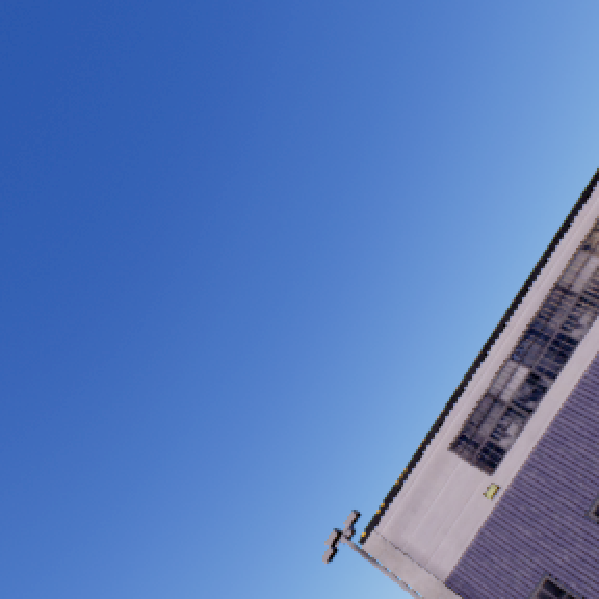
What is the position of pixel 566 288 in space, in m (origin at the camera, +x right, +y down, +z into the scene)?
(7.89, -0.26, 22.04)

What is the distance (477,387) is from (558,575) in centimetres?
568

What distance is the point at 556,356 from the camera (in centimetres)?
2165

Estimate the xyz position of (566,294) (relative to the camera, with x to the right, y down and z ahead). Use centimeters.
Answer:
(788, -7, 2199)

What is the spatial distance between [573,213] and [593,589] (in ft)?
35.8

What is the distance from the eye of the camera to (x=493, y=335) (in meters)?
22.2

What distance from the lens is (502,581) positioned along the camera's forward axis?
67.2ft

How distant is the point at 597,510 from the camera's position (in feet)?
66.4

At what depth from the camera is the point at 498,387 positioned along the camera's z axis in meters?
22.0

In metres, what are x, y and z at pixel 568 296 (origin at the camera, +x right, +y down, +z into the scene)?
(7.93, -0.01, 21.95)

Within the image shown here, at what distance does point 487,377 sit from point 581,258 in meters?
4.51

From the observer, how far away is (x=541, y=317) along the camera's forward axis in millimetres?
22084

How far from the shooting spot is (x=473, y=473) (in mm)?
21509

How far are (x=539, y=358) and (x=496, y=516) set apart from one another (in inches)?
195

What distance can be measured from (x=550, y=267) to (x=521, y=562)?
29.2 ft

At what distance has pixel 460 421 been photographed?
2202 centimetres

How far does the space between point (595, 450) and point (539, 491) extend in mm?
1933

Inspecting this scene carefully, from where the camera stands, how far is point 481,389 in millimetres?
22027
